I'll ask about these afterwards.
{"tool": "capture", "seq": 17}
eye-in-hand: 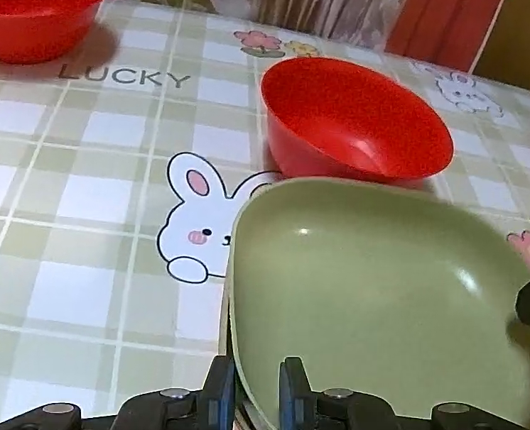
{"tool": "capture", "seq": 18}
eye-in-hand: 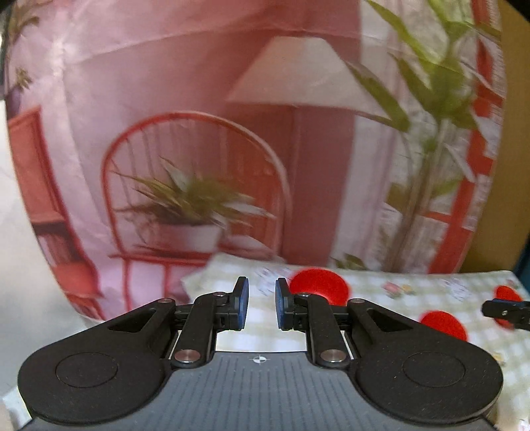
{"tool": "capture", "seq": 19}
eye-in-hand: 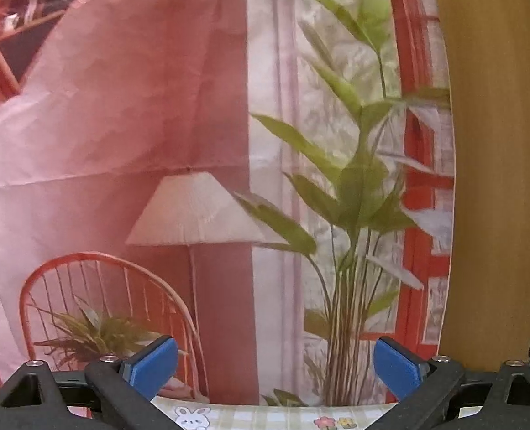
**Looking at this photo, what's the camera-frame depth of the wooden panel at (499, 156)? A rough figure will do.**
Approx. 55 centimetres.

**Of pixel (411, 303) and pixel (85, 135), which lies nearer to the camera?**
Pixel (85, 135).

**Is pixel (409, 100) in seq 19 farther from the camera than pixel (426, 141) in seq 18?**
Yes.

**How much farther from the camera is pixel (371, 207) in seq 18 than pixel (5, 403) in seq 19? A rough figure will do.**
42 centimetres.

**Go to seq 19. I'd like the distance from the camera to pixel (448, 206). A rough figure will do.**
Approx. 57 centimetres.

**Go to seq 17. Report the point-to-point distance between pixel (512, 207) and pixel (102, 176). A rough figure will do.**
Approx. 27 centimetres.

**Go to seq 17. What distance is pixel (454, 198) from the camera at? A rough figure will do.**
Approx. 34 centimetres.

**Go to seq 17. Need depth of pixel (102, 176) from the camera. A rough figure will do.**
Approx. 27 centimetres.

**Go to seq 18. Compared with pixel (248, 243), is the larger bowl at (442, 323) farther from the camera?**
No.

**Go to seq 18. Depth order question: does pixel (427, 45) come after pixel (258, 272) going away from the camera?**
No.

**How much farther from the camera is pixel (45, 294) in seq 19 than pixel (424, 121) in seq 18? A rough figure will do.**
20 centimetres.

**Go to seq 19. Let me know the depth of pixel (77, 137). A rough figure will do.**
Approx. 52 centimetres.

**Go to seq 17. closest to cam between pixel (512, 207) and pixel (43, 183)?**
Pixel (43, 183).

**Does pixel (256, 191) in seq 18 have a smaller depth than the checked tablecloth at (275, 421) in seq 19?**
Yes.

